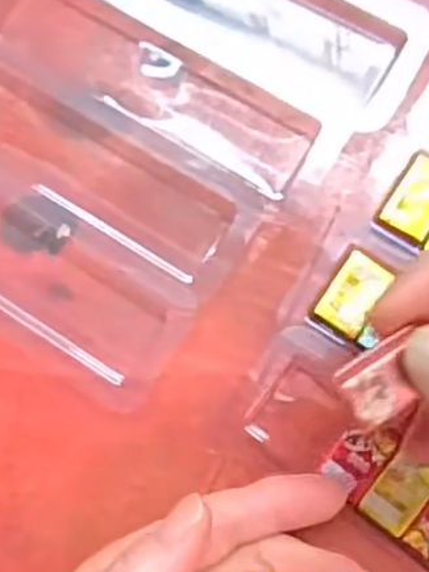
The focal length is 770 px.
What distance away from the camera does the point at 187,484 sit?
252mm

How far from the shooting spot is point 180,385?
255mm

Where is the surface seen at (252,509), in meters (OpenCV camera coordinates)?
(0.011, 0.067, 0.227)

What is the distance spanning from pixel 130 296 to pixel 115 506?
0.234ft

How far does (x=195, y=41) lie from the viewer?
281 millimetres

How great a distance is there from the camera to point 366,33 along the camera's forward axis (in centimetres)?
27.5

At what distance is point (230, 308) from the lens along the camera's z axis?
0.261 m

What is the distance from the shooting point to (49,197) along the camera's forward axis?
10.70 inches

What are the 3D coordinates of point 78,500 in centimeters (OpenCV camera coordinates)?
(-4.6, 7.3, 25.4)

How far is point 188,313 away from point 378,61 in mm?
107

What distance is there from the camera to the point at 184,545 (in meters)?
0.200

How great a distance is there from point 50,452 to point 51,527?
0.025m

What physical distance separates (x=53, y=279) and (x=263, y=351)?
0.077 meters

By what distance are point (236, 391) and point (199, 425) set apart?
17 millimetres

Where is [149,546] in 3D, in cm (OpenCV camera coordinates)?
(-1.7, 6.9, 19.9)

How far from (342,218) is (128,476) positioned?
0.113 metres

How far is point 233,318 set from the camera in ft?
0.855

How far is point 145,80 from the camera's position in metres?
0.280
